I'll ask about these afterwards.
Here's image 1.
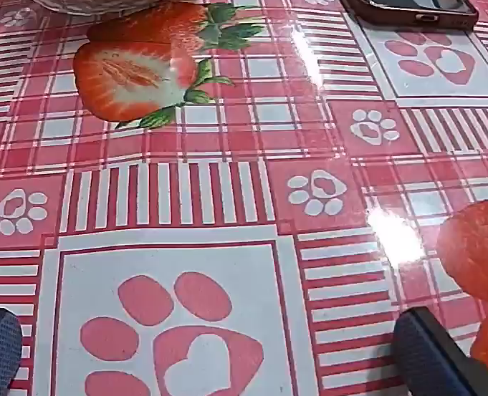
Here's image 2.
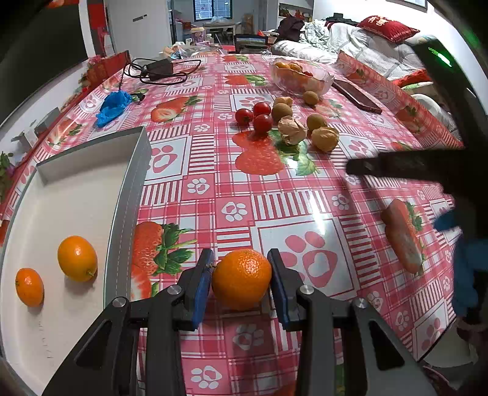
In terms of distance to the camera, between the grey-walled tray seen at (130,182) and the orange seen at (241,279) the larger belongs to the grey-walled tray.
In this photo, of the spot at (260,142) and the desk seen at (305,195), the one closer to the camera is the desk seen at (305,195).
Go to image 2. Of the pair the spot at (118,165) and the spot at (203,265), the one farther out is the spot at (118,165).
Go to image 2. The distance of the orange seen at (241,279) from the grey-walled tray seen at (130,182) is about eleven centimetres.
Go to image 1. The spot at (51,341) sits eleven centimetres from the camera.
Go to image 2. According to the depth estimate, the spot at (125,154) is eighteen centimetres from the camera.
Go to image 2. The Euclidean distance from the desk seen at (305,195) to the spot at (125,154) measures twenty centimetres.
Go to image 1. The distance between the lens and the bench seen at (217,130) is fifteen centimetres.
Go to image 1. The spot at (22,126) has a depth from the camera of fifteen centimetres.
